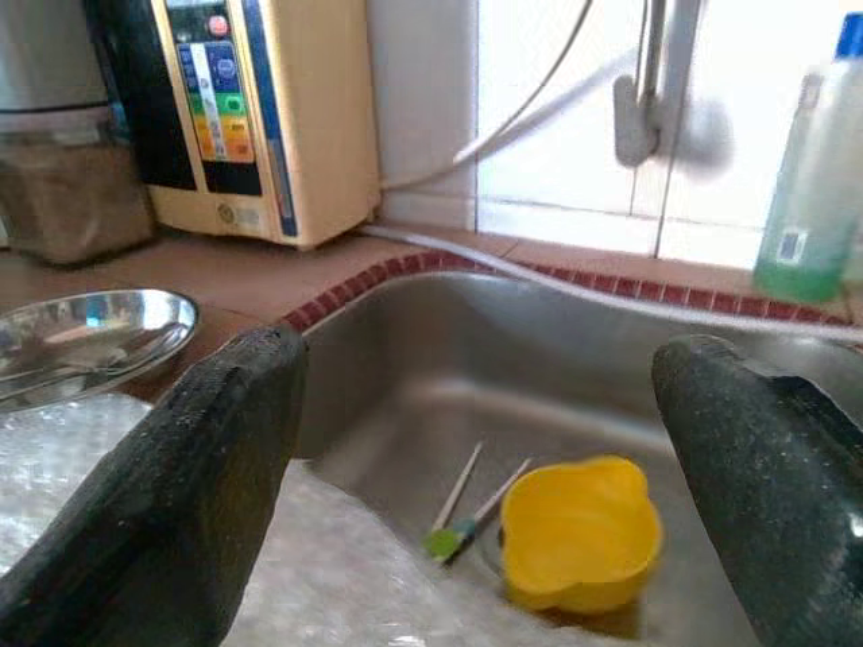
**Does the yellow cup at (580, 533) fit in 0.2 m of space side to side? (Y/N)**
Y

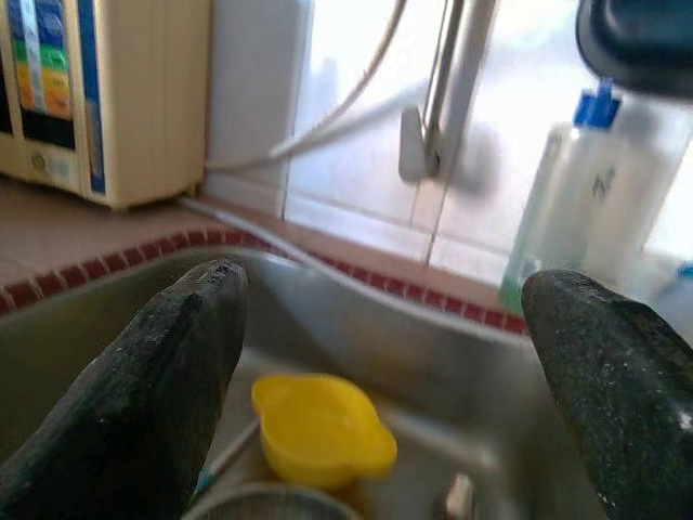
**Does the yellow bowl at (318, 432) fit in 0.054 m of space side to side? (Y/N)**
N

